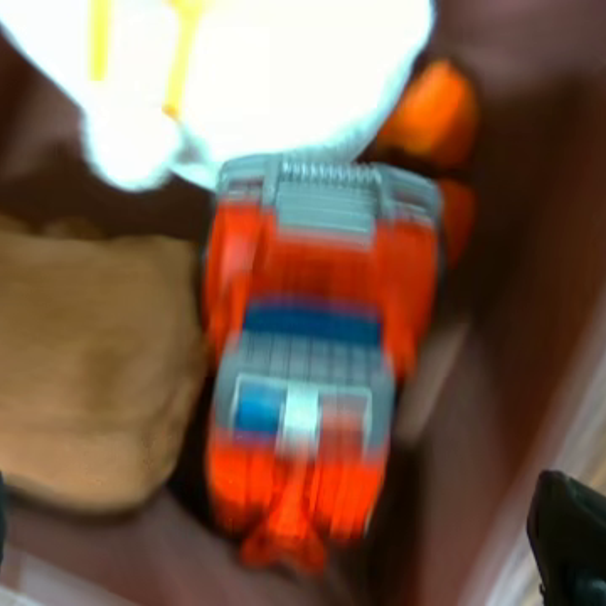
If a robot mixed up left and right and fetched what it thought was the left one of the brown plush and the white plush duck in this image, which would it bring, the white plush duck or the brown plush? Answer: the white plush duck
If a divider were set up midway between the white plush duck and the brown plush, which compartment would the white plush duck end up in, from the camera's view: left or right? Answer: right
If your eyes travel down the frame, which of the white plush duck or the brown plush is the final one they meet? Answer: the brown plush
